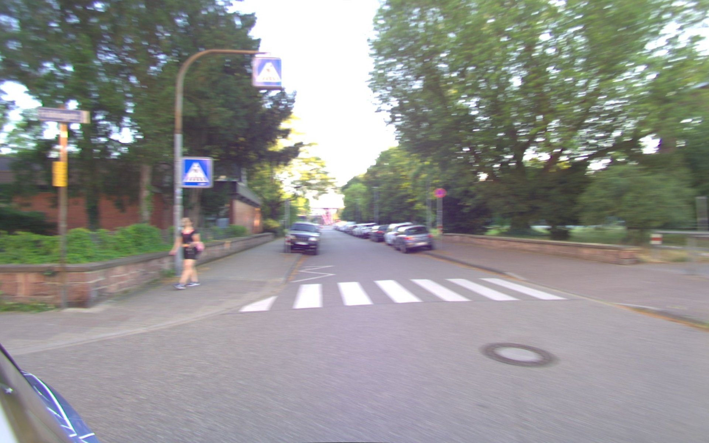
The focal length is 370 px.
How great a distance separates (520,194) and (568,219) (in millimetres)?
2256

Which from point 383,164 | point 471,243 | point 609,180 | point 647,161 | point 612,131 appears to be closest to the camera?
point 609,180

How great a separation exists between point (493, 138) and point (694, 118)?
7409 millimetres

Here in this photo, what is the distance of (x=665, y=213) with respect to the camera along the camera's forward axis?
11.4 m

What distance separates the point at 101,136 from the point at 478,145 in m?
18.8

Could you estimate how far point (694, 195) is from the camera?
11994 mm

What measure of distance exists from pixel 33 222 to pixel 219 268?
10218mm

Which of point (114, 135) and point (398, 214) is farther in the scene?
point (398, 214)

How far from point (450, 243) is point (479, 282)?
15440 mm

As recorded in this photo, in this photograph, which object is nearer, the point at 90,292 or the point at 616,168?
the point at 90,292

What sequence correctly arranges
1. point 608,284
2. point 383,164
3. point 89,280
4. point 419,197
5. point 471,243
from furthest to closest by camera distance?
point 383,164 > point 419,197 > point 471,243 > point 608,284 > point 89,280

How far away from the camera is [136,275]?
8218 millimetres

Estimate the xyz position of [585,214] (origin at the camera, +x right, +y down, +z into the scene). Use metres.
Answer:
(8.88, -0.22, 13.85)

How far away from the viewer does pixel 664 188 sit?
490 inches

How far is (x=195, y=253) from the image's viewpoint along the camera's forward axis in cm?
874

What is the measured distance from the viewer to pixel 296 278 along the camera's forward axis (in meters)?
11.3

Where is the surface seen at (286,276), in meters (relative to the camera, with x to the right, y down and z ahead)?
(-1.85, 1.63, 10.94)

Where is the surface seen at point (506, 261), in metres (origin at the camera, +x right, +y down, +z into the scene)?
(5.75, 1.47, 13.51)

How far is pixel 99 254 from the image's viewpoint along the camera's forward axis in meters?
7.39

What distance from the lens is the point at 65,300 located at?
248 inches

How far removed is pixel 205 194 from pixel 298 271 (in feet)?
25.4

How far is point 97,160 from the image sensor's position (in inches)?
573

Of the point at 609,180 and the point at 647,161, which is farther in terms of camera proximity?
the point at 647,161
